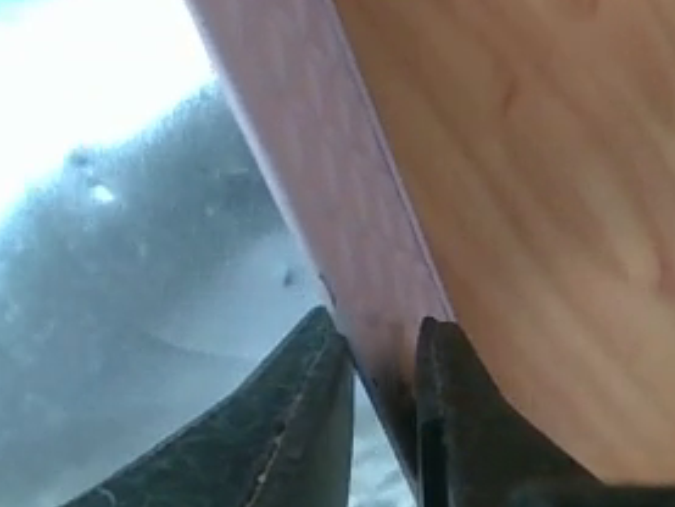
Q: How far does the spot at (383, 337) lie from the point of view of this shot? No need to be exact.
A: About 6 inches
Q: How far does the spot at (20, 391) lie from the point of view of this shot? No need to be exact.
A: About 8 inches
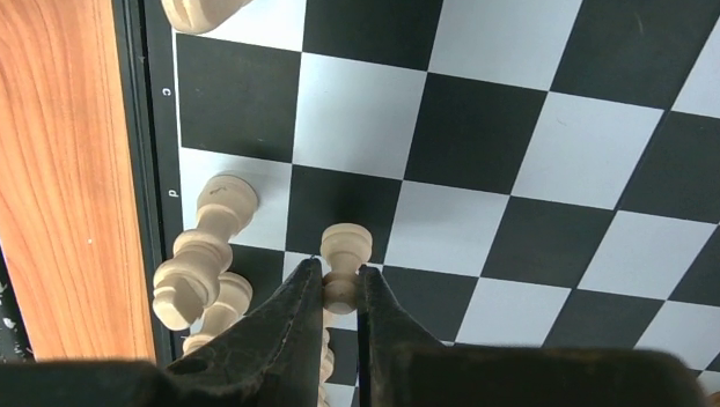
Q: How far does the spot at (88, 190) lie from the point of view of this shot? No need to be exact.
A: About 7 inches
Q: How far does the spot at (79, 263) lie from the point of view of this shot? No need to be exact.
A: About 8 inches
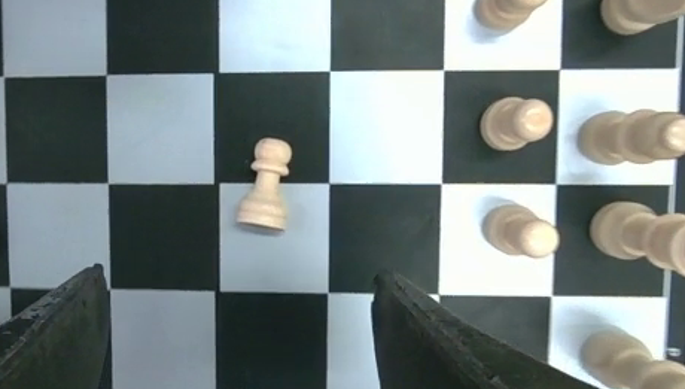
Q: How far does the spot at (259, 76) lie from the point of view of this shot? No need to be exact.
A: About 8 inches
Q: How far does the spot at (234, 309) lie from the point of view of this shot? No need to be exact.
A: About 8 inches
